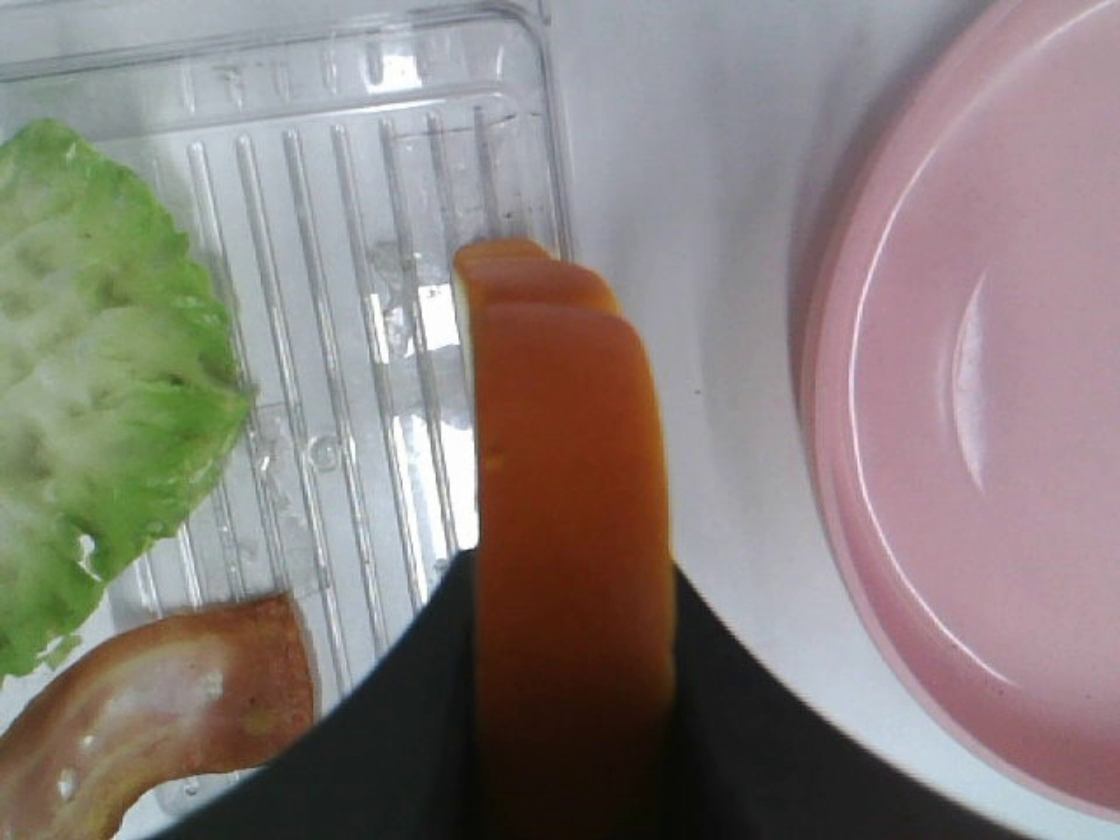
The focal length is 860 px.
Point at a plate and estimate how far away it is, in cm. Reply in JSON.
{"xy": [963, 384], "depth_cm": 20.9}
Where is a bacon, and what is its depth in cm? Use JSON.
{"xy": [203, 692], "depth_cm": 21.8}
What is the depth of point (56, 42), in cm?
19.7
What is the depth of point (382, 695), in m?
0.081
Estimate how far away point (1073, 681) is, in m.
0.220
